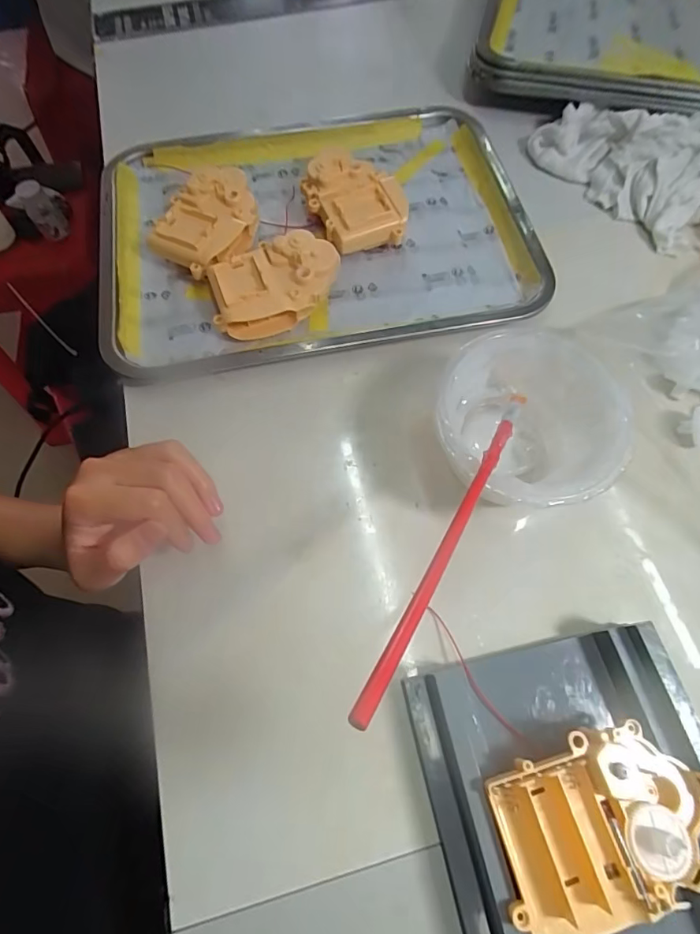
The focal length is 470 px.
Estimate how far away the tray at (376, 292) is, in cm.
39.4
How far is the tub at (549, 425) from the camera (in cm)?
30.0
